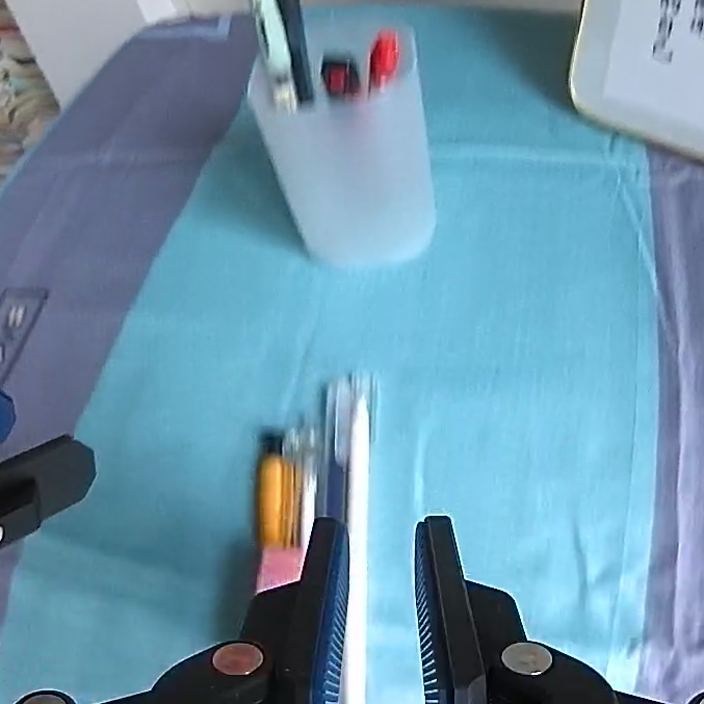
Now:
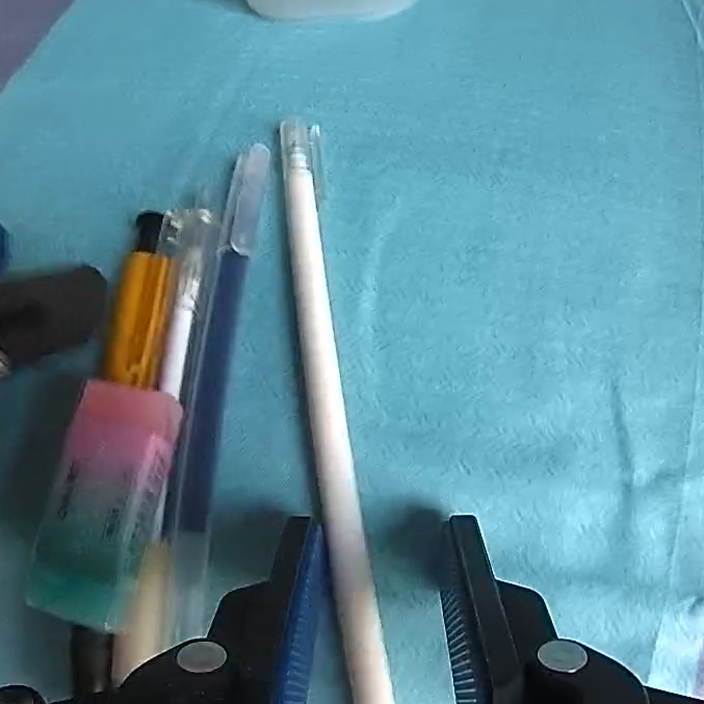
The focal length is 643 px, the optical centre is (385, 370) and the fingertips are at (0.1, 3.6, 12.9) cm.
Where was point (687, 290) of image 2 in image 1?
[623, 453]
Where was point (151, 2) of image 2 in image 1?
[230, 245]
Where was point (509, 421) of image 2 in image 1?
[508, 549]
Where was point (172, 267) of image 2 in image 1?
[296, 472]
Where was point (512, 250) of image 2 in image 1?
[506, 441]
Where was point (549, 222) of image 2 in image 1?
[530, 416]
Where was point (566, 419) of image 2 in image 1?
[544, 543]
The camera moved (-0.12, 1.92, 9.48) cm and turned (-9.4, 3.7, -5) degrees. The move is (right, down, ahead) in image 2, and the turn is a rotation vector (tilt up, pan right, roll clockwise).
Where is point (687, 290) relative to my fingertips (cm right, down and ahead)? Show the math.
Same point in image 1: (623, 453)
Lens distortion: too large to triangulate
Estimated depth ≈ 14.8 cm
Right of the camera ≈ 7.6 cm
Down from the camera ≈ -2.0 cm
Offset = (right, down, depth) − fingertips = (7.6, -2.0, 14.8) − (0.1, 3.6, 12.9) = (7.5, -5.6, 1.9) cm
Is that point where the fingertips would close? no
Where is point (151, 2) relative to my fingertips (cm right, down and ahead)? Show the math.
Same point in image 1: (230, 245)
Lens distortion: too large to triangulate
Estimated depth ≈ 20.7 cm
Right of the camera ≈ -9.1 cm
Down from the camera ≈ -14.3 cm
Offset = (right, down, depth) − fingertips = (-9.1, -14.3, 20.7) − (0.1, 3.6, 12.9) = (-9.2, -17.9, 7.8) cm
Is that point where the fingertips would close? no
